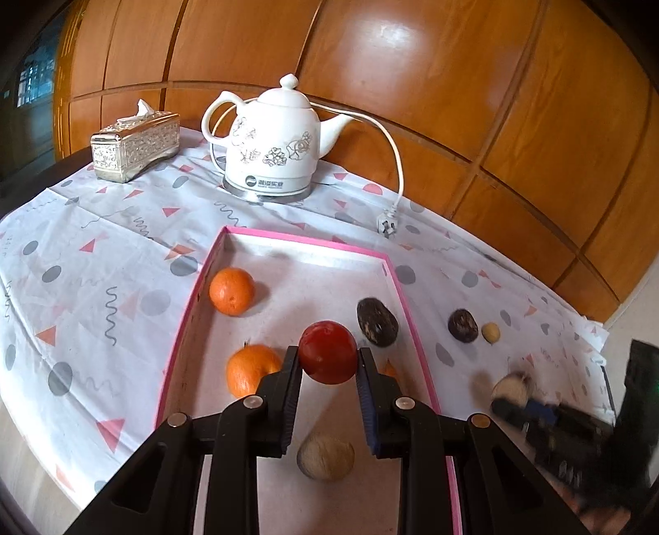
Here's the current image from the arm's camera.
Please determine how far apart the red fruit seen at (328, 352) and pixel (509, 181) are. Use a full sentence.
The real-world distance between the red fruit seen at (328, 352) and pixel (509, 181) is approximately 52.2 cm.

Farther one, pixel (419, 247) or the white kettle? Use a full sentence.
In this photo, of pixel (419, 247) and the white kettle, the more distant one is pixel (419, 247).

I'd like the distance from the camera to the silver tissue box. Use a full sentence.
The silver tissue box has a depth from the camera of 31.0 cm.

